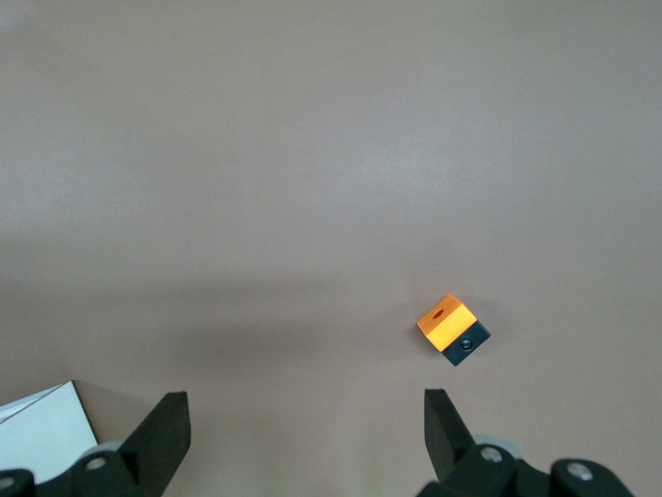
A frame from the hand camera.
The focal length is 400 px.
From the viewpoint of this photo, the surface at (557, 172) is 24.6 inches away.
The distance between the lens and the surface at (487, 51) is 24.0 inches.
The distance from the surface at (557, 172) to the surface at (587, 45) is 7.7 inches.
The scene depth at the surface at (570, 80) is 24.0 inches.
The distance from the camera to the surface at (266, 239) is 25.4 inches.
The depth of the surface at (520, 382) is 26.0 inches.
By my estimate, the surface at (141, 184) is 25.2 inches from the camera.
